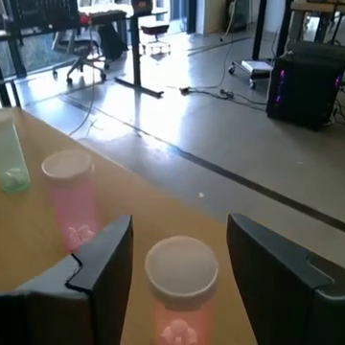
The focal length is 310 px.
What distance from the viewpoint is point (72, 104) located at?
2865mm

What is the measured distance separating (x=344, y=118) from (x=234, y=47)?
2.419m

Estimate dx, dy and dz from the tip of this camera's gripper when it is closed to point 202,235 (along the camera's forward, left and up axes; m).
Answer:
(0.103, -0.015, -0.024)

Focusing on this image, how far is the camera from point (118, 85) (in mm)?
3285

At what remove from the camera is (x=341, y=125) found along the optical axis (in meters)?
2.561

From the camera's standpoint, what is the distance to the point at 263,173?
1.988 metres

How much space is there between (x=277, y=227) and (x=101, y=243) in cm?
162.6

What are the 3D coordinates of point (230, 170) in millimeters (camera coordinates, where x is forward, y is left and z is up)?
(2004, -367, 15)

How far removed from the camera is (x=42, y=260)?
18.8 cm

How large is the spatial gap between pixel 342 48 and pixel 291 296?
2.814 metres

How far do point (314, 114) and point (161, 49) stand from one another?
2.556 m

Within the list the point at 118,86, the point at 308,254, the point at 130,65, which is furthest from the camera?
the point at 130,65

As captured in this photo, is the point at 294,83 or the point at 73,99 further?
the point at 73,99

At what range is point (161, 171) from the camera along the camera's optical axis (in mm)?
1992

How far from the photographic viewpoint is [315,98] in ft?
7.783

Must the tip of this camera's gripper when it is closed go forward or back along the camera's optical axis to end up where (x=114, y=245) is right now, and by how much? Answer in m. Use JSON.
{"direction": "back", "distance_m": 0.032}

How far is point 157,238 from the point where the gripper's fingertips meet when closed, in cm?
10.3

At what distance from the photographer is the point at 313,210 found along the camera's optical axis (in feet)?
5.594

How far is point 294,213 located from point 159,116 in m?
1.427

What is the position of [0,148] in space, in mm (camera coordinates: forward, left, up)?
(219, 126, 18)

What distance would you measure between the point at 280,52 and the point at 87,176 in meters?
3.251

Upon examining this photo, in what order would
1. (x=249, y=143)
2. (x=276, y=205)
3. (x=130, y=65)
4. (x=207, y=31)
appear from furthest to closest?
(x=207, y=31) > (x=130, y=65) > (x=249, y=143) > (x=276, y=205)

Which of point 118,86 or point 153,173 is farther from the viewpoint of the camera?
point 118,86

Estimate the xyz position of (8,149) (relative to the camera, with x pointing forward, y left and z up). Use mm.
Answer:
(224, 121, 17)

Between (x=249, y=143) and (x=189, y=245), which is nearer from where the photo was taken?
(x=189, y=245)

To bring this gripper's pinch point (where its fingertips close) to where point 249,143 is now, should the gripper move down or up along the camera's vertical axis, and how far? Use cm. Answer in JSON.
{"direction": "up", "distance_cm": 23.2}

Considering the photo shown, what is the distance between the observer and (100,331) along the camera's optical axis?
0.207ft
